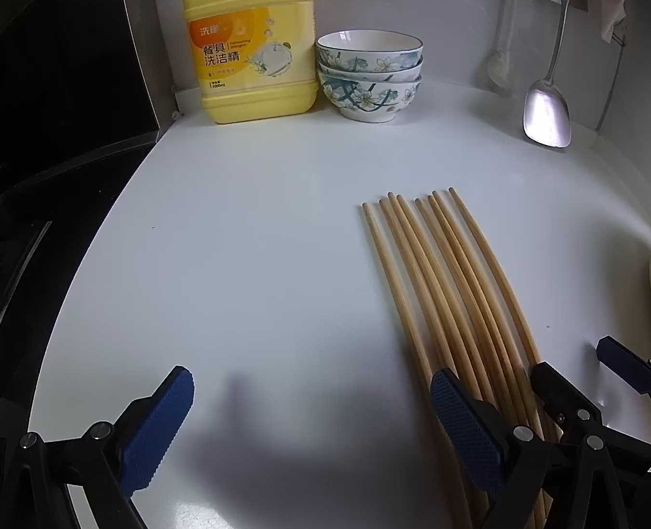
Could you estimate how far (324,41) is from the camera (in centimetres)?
27.0

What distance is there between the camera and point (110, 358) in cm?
13.8

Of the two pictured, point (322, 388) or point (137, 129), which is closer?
point (322, 388)

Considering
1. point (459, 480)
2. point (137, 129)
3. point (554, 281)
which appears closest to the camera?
point (459, 480)

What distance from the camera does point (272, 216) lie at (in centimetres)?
21.0

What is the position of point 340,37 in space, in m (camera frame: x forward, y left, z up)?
(0.280, -0.022, 0.274)

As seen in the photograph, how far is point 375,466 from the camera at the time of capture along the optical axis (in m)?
0.109

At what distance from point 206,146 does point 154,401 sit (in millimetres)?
283

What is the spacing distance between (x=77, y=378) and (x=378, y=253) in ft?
0.698

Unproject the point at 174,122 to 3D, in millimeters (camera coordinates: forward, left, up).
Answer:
(350, 213, 208)

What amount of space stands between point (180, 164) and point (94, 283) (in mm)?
152

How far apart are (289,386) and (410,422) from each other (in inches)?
2.43

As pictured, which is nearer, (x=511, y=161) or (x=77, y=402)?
(x=77, y=402)

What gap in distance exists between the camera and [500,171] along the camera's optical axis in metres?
0.263

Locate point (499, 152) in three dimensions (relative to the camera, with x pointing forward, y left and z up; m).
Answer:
(0.290, -0.206, 0.135)

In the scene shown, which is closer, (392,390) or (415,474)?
(415,474)

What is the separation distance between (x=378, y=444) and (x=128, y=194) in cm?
29.6

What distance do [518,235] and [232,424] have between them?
0.240 metres

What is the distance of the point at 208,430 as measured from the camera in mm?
118

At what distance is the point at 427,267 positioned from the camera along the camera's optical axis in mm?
175

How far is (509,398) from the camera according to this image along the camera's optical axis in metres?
0.123

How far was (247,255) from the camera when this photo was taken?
186 mm

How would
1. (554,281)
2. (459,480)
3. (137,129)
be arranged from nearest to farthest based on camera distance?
(459,480), (554,281), (137,129)
